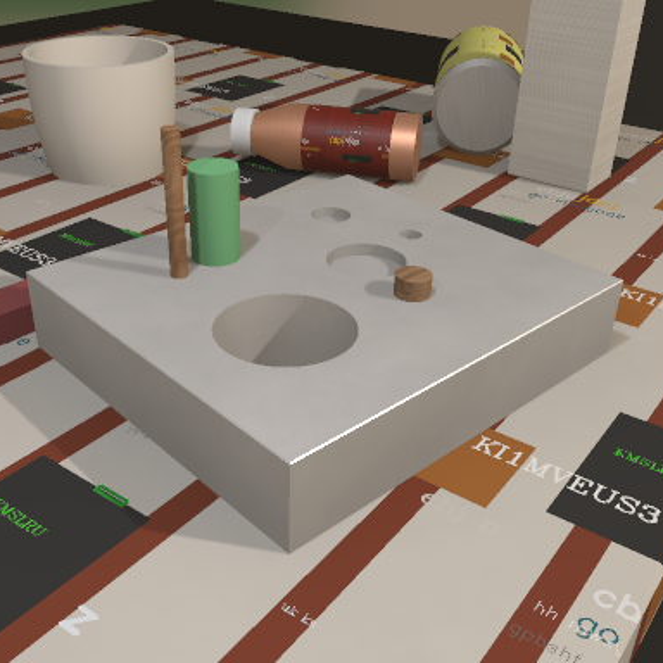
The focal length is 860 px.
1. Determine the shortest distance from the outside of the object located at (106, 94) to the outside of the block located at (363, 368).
0.14 m
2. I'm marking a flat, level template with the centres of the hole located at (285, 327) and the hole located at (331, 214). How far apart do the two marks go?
0.11 m
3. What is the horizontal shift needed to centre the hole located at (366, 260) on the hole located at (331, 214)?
0.05 m
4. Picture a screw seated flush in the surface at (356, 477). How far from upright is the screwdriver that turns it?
90°
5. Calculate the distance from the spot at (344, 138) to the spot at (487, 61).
0.12 m
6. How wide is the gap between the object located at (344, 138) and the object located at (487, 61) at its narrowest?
0.04 m
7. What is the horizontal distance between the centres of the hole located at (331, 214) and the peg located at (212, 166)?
0.07 m
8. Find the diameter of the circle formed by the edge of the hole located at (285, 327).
0.05 m
